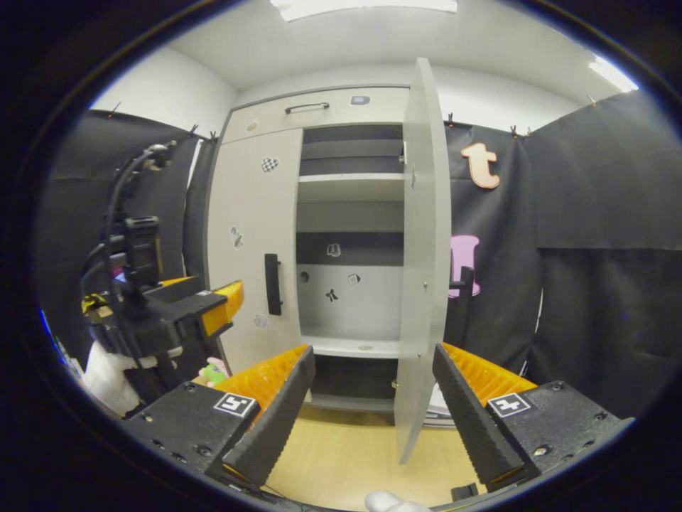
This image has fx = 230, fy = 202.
- How far from the camera would you say the spot at pixel x=354, y=211 is (centimeters)? Spell it out.
- Seventy-six centimetres.
- I want to know how far the spot at pixel x=356, y=314 is from the camera. Answer in centimeters. Spell it out.
- Eighty centimetres.
- closer to camera: the spot at pixel x=500, y=355 or the spot at pixel x=388, y=234?
- The spot at pixel x=388, y=234.
- Pick the nearer of the spot at pixel x=224, y=375 and the spot at pixel x=295, y=285.
- The spot at pixel x=295, y=285.
- What is the distance between the camera and the spot at pixel x=241, y=186 (centimeters)? Spell it out.
- Forty-nine centimetres.
